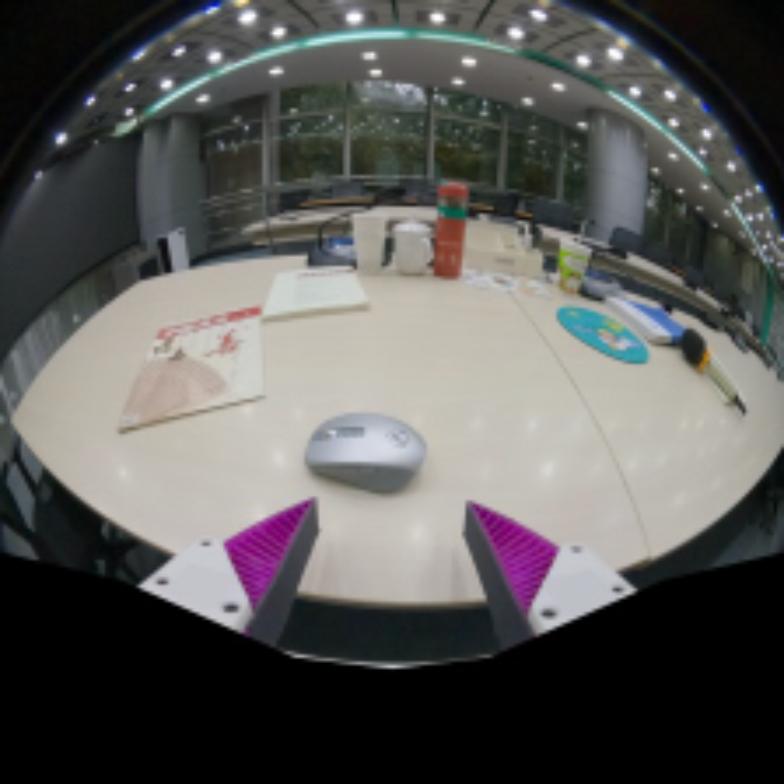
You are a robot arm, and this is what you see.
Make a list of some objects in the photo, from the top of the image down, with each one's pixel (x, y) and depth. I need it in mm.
red bottle: [453, 197]; 545 mm
white paper cup: [369, 232]; 595 mm
white mug: [411, 239]; 598 mm
white notebook: [306, 292]; 541 mm
teal round mouse pad: [603, 334]; 486 mm
magazine: [211, 362]; 372 mm
silver computer mouse: [376, 453]; 228 mm

